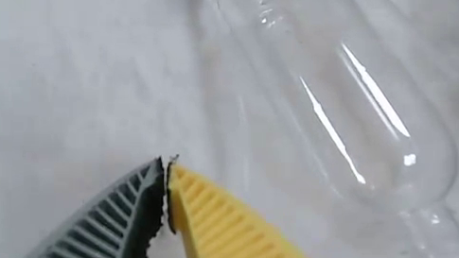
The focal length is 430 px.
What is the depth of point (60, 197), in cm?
18.1
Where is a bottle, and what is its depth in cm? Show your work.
Pixel: (380, 144)
Endpoints: (305, 142), (404, 68)
Apparent size = sqrt((404 - 305)^2 + (142 - 68)^2) = 124 px
Physical size: about 4.4 cm
Depth = focal length * physical size / apparent size = 430 * 4.4 / 124 = 15.3 cm
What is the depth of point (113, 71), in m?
0.194
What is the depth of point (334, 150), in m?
0.152
